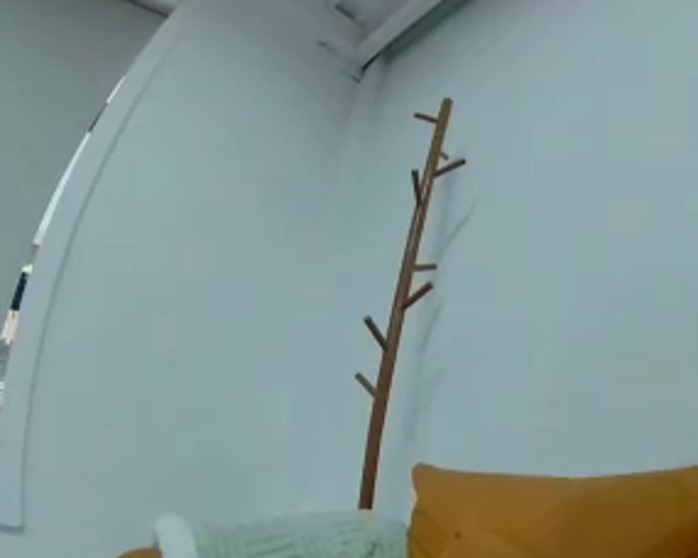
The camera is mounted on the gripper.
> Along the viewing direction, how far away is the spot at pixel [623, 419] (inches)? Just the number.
20.7
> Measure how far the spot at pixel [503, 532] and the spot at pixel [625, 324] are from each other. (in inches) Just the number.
19.3
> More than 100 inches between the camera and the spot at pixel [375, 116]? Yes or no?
No.
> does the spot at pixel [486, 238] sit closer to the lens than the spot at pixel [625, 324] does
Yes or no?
No.
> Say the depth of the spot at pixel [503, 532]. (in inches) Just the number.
14.8
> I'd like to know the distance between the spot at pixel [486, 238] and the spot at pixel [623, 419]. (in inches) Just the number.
24.8
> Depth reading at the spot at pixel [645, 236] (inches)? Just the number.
25.0
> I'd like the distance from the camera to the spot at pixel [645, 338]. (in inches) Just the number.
21.8
